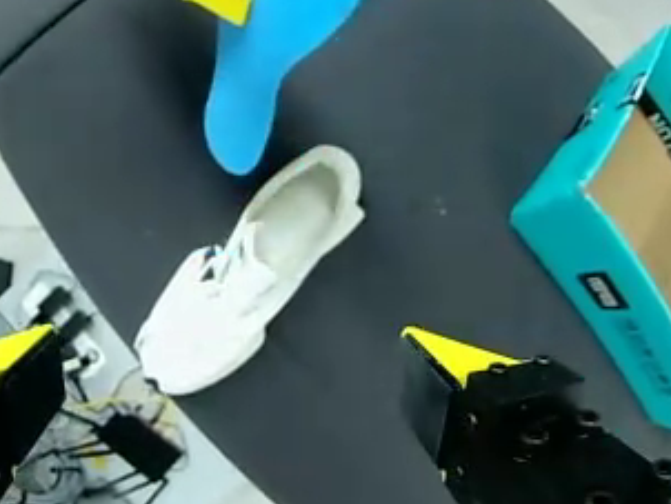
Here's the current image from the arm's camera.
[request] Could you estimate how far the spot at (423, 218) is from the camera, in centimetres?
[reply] 51.6
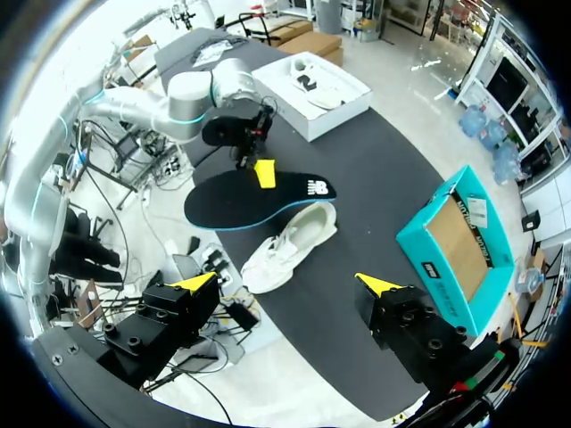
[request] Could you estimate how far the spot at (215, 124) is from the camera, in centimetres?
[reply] 26.4
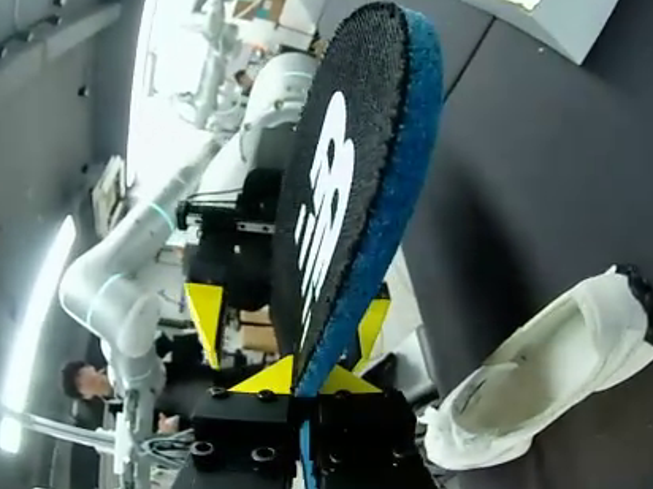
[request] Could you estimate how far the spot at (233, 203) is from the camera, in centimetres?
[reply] 20.5
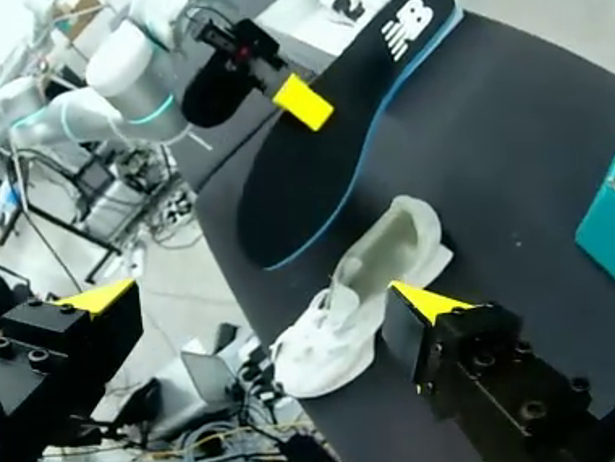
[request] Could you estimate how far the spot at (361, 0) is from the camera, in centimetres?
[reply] 57.7
